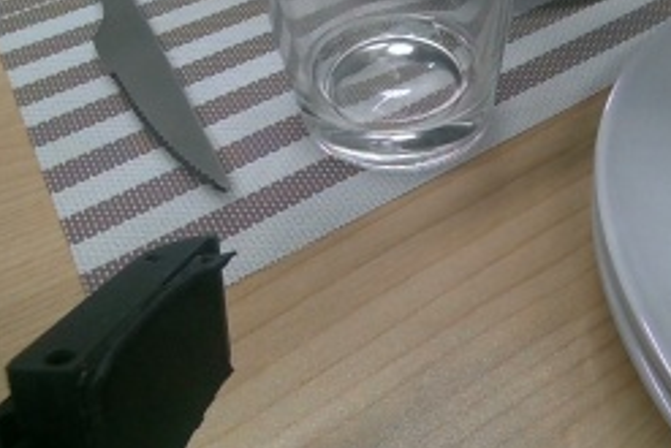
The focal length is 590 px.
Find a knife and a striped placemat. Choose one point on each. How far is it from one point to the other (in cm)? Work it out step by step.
Knife: at (126, 44), depth: about 21.1 cm
Striped placemat: at (134, 204), depth: about 17.6 cm
Gap in the image plane: about 6.2 cm
Depth gap = 21.1 - 17.6 = 3.5 cm
Distance = sqrt(gap in the image plane^2 + depth gap^2) = sqrt(6.2^2 + 3.5^2) = 7.1 cm
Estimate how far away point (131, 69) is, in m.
0.20
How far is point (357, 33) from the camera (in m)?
0.14
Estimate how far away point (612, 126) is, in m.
0.16
